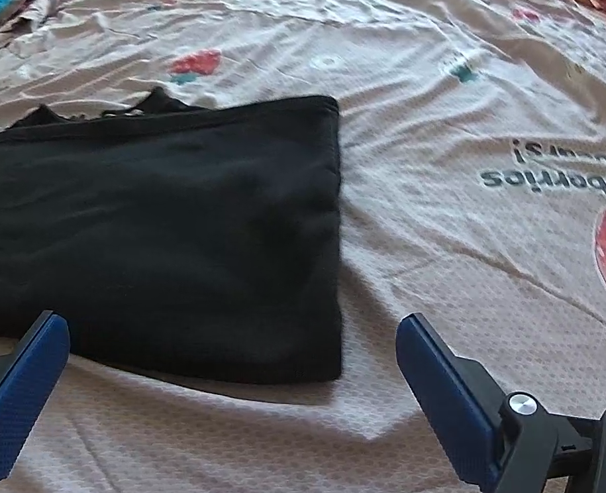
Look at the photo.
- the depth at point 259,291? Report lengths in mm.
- 198 millimeters.
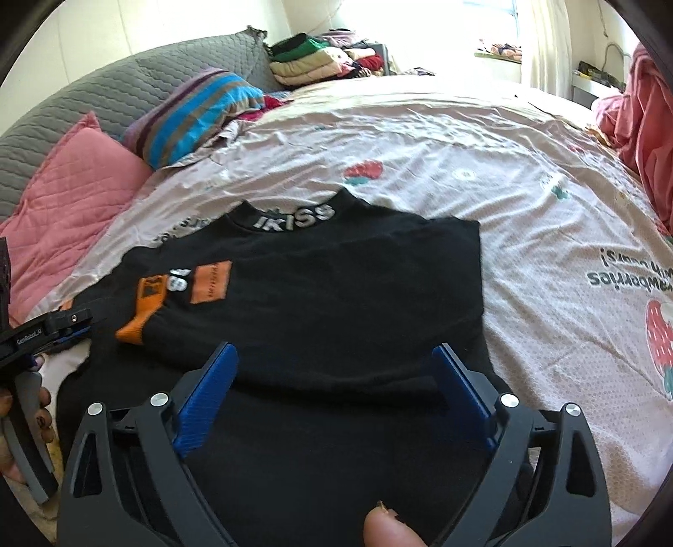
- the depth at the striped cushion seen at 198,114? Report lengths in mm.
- 635 millimeters.
